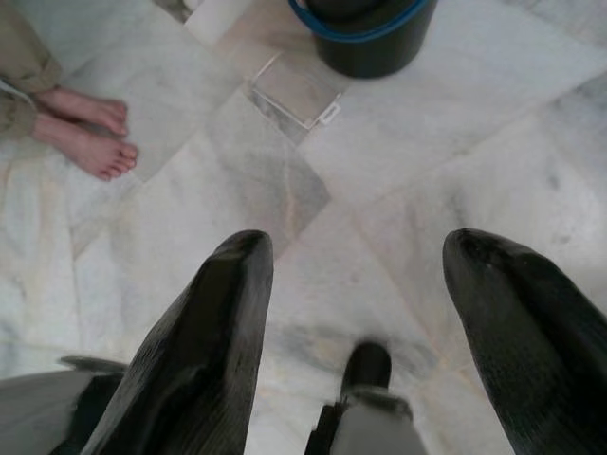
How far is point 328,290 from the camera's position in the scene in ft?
2.267

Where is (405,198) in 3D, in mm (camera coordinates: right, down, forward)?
(186, -48, 704)

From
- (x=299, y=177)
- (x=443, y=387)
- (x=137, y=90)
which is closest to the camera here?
(x=443, y=387)

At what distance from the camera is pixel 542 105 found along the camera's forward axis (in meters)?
0.699

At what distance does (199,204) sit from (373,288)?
1.254ft

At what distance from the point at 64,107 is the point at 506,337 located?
97.4cm

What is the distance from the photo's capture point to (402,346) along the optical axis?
64.9 cm

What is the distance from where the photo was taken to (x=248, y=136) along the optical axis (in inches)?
31.19

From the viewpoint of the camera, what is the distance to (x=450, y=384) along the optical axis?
0.625 meters

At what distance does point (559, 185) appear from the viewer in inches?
26.21

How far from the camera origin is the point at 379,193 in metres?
0.715

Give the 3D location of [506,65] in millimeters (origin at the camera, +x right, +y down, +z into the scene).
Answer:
(387, -303, 727)

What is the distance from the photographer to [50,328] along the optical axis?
0.781 metres

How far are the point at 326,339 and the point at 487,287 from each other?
0.624 m

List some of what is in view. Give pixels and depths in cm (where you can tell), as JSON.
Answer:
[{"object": "rubbish bin", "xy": [372, 39]}, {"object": "flat clear plastic wrapper", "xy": [296, 90]}, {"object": "pale marble floor", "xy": [455, 190], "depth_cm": 69.2}]

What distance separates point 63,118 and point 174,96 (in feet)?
0.809

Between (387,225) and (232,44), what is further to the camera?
(232,44)
